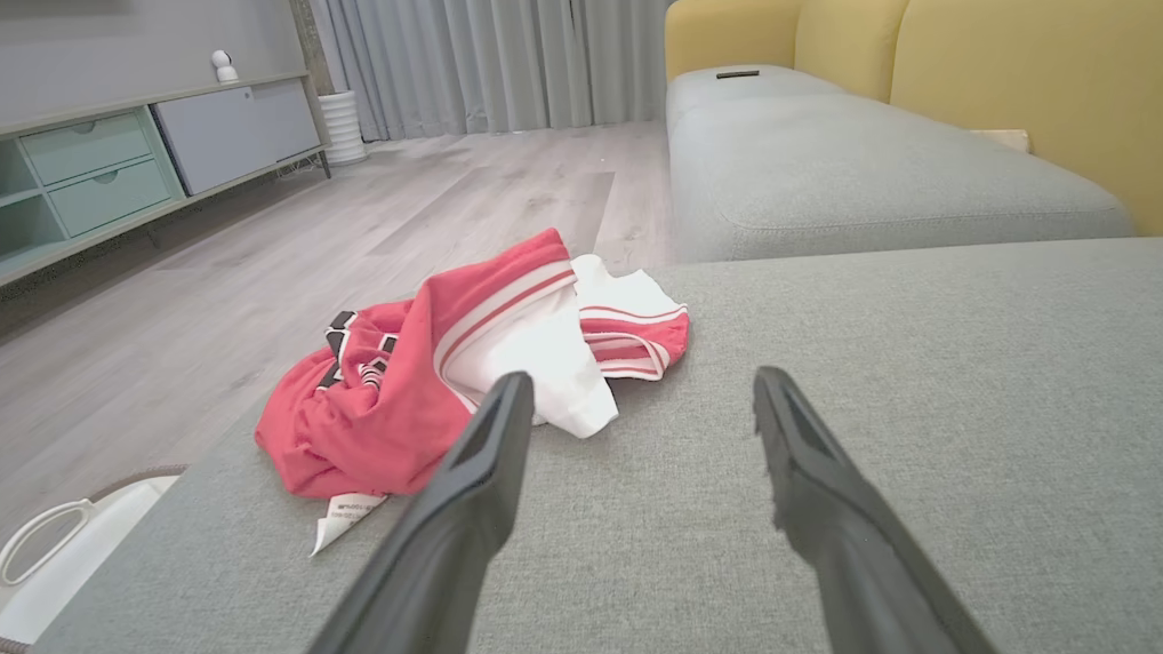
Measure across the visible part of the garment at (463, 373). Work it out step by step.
Physical span ≈ 27.7 cm
Opposite edges: (267, 452), (664, 294)
Span in the image = √((664 − 267)² + (452 − 294)²) = 427 px
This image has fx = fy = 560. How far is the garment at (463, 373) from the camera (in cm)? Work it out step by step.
Depth = focal length × physical span ÷ span in the image = 560 × 27.7 ÷ 427 = 36.3 cm
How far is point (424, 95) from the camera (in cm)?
377.6
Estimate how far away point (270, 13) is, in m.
2.951
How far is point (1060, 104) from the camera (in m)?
0.899
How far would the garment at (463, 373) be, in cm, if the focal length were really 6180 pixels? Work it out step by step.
Depth = focal length × physical span ÷ span in the image = 6180 × 27.7 ÷ 427 = 400.9 cm
